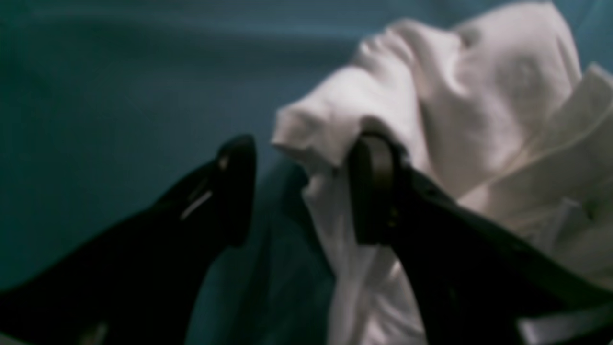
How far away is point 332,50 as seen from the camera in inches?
6.71

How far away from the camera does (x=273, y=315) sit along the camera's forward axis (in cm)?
17.0

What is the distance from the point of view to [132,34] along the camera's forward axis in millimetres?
155

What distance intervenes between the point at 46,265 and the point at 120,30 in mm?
146

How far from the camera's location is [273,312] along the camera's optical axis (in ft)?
0.557

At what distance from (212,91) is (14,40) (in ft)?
0.380

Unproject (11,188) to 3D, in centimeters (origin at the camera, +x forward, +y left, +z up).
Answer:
(14.6, 17.3, -0.8)

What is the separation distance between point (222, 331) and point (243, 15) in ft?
0.654

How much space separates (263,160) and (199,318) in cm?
10.7

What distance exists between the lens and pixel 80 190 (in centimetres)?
15.2

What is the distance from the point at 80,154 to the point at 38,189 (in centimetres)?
3.1

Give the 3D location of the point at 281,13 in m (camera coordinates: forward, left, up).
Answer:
(0.165, 0.019, 0.103)

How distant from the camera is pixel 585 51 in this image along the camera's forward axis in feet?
0.698

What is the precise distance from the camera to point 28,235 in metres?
0.147

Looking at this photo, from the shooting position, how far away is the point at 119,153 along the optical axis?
0.155 meters

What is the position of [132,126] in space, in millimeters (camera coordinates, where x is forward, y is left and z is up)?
(156, 108, 29)

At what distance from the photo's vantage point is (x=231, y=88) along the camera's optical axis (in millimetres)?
161

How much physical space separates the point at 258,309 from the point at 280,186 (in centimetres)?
8.1
